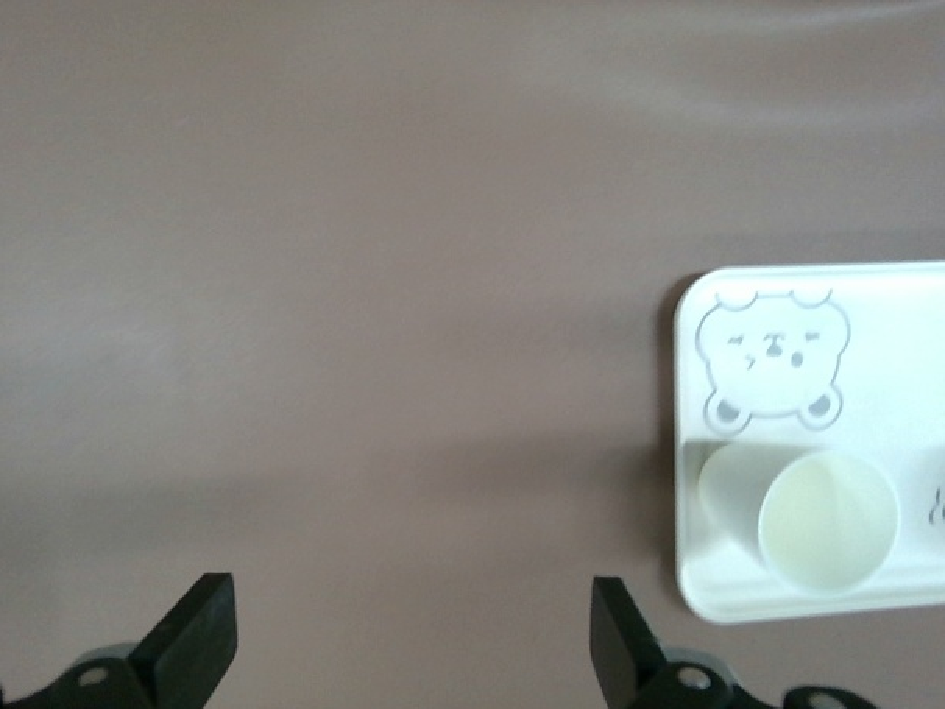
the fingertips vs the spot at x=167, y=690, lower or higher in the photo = higher
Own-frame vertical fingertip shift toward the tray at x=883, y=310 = up
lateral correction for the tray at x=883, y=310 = right
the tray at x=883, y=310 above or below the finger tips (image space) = above
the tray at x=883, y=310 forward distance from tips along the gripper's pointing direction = 23 centimetres
